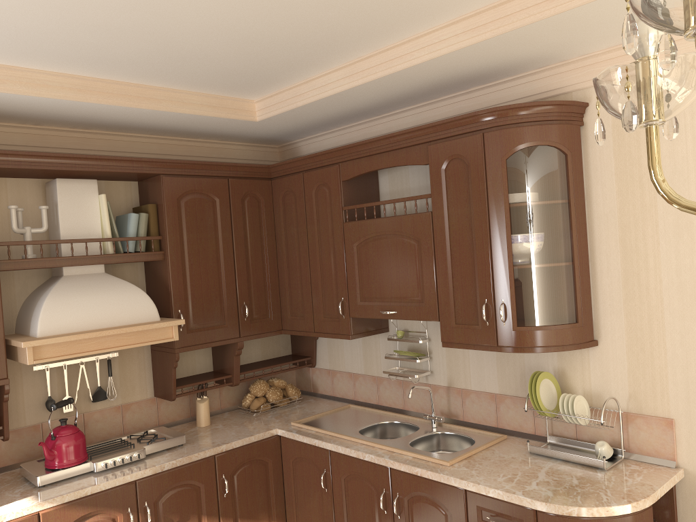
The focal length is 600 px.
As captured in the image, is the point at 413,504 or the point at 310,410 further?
the point at 310,410

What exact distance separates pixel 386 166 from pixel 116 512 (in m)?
2.01

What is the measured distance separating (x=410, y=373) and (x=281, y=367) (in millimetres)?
873

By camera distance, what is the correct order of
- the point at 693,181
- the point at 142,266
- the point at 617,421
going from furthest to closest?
the point at 142,266, the point at 617,421, the point at 693,181

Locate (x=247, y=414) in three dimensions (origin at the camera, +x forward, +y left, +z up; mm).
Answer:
(3607, 604, -917)

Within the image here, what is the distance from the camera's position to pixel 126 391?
3.30m

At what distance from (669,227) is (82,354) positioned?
2543 mm

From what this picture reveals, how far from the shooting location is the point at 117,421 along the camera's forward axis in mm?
3257

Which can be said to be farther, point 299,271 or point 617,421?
point 299,271

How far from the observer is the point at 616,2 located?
1933 mm

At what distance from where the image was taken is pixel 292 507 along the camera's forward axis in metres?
3.21

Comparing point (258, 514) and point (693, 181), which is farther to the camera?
point (258, 514)

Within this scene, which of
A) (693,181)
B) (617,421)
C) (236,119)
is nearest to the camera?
(693,181)

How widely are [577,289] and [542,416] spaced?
0.65 m

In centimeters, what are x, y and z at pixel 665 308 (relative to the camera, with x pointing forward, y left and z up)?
(235, -124, -19)

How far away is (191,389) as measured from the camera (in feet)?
11.7

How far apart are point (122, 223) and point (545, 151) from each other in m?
2.15

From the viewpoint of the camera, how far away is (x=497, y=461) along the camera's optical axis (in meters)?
2.54

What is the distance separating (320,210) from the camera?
335 cm

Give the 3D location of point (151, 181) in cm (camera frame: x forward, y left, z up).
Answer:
(326, 106, 43)

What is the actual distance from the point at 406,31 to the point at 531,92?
2.28ft

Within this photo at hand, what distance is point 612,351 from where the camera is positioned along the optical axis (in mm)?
2512

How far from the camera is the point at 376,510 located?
2.75 meters
